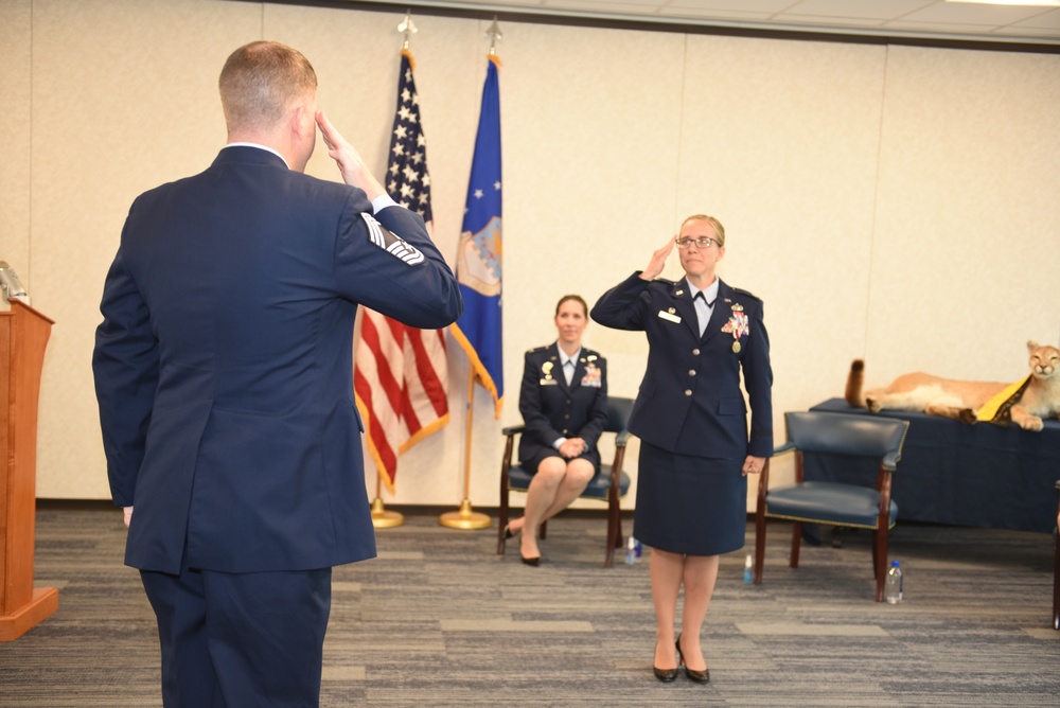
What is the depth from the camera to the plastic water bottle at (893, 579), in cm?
510.5
